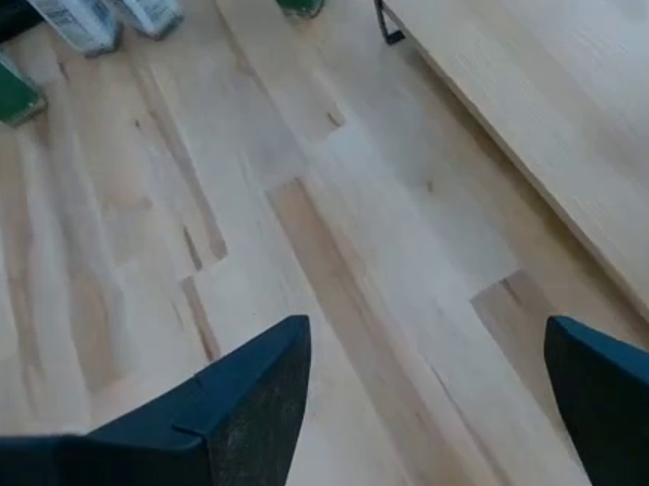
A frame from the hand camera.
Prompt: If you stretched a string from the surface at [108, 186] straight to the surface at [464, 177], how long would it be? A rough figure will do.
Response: ~0.30 m

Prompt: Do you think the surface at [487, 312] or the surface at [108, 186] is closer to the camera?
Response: The surface at [487, 312]

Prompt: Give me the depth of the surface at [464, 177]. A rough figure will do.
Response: ~0.35 m

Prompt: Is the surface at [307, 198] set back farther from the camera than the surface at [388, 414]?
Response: Yes

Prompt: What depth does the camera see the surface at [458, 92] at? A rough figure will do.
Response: ~0.34 m

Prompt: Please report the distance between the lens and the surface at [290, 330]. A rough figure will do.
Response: ~0.10 m

